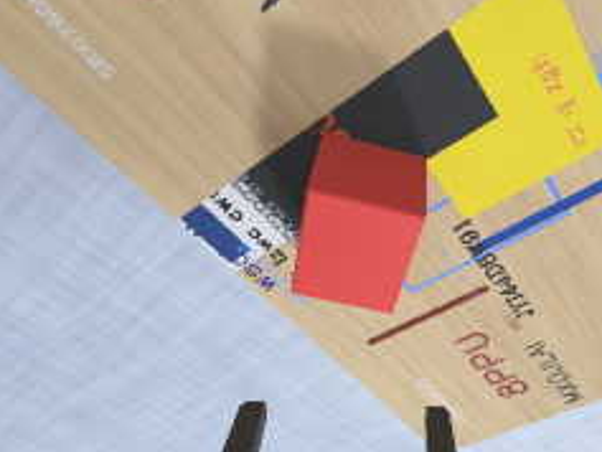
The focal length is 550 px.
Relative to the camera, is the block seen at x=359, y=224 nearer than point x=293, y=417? yep
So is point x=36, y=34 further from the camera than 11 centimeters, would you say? yep
